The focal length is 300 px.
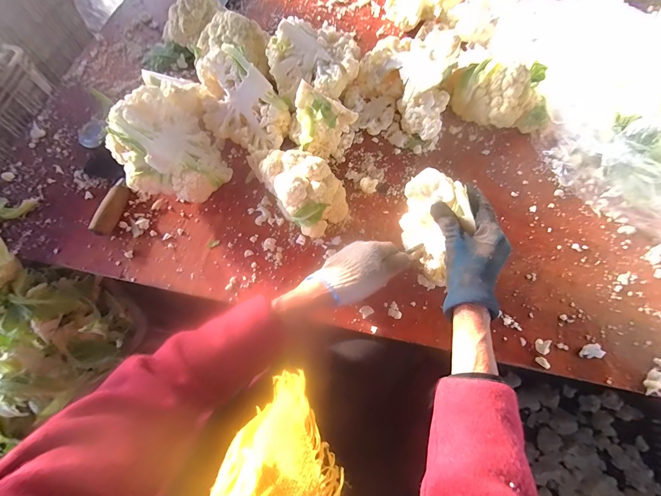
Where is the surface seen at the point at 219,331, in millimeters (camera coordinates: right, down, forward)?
(-126, 94, 343)

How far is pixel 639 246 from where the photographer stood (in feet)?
1.578

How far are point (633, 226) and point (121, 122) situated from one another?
0.786 metres

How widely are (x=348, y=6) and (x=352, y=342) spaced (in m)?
0.732

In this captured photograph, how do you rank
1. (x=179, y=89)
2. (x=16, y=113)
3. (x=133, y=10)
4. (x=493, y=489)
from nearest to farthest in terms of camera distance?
(x=493, y=489)
(x=179, y=89)
(x=133, y=10)
(x=16, y=113)

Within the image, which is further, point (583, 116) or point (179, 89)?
point (583, 116)

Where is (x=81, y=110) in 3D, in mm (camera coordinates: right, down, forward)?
(-486, -268, 590)

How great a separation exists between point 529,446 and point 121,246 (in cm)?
90.8

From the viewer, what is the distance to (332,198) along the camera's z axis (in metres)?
0.454

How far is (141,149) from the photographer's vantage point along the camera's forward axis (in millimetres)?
410

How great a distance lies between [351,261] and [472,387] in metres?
0.191

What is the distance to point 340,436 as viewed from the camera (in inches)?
15.70

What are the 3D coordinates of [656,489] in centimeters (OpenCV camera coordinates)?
(67.9, 50.3, 63.0)

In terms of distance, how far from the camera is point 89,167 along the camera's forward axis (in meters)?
0.522

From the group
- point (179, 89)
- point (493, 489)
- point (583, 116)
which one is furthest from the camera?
point (583, 116)

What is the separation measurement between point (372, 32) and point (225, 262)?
586mm

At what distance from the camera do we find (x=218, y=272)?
1.499 feet

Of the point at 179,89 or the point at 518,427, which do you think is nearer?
the point at 518,427

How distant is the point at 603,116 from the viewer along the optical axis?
0.497 m

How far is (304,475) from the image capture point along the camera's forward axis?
6.09 inches

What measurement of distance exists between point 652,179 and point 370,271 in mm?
463

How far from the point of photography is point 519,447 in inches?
11.64

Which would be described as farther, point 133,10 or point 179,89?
point 133,10
